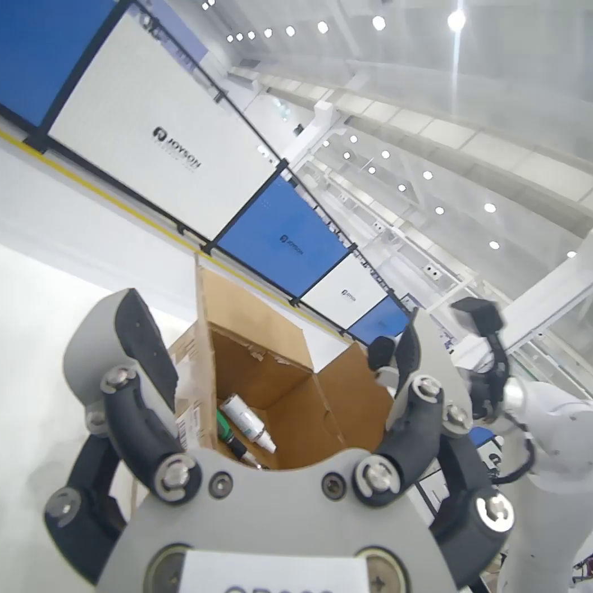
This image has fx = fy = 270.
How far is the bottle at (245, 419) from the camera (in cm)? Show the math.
Actual size ≈ 14.4 cm
Endpoints: (227, 399), (274, 452)
Size in the image = √((274 − 227)² + (452 − 399)²) = 71 px
Depth = focal length × actual size / size in the image = 270 × 14.4 / 71 = 54.8 cm
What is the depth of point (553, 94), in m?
3.42
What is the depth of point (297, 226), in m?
2.90
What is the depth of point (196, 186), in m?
2.29
